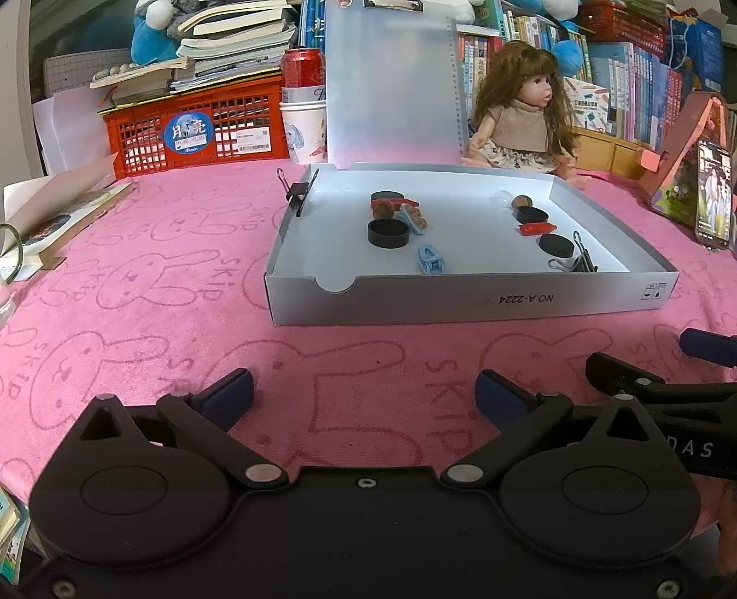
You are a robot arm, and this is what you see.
**Question:** The surface at (374,265) vs the surface at (390,112): is the first one farther from the camera? True or false?
**Answer:** false

**Question:** What's the distance from my viewpoint to the surface at (417,130)?
**Answer:** ~48.9 cm

**Question:** I want the depth gap: how far behind the surface at (501,382) is the surface at (595,138)?
**Answer:** ~40.2 cm

**Question:** How far does the surface at (412,432) lie from the point of view of this shot?
**Answer:** ~14.1 cm

**Question:** Is the surface at (240,148) less than 100 cm from the camera? True or false?
**Answer:** true

**Question:** How far does the surface at (374,265) sit from the surface at (390,112)?
**Answer:** ~34.8 cm

**Question:** Any idea how far the surface at (501,382) is from the surface at (595,138)?
**Answer:** ~66.4 cm

